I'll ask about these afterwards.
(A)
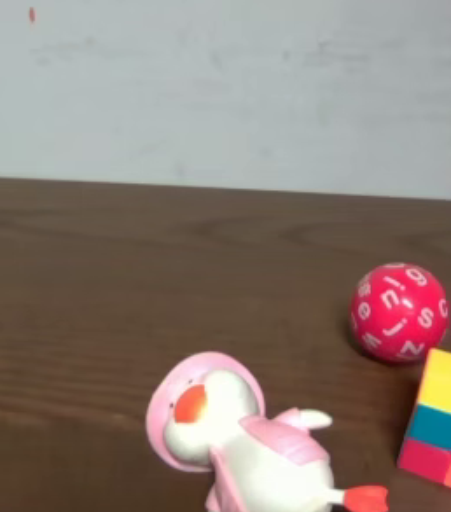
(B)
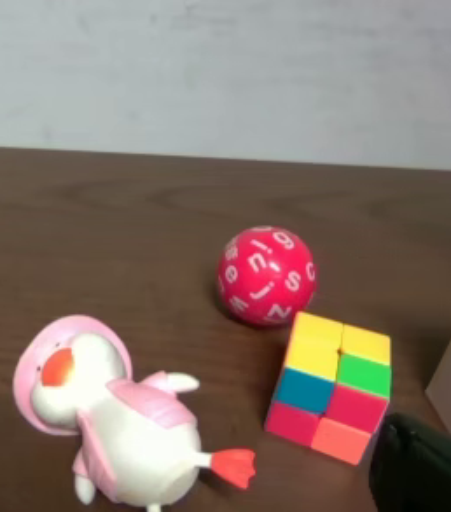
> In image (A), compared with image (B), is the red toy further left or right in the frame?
right
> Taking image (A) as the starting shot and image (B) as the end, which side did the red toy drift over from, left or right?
right
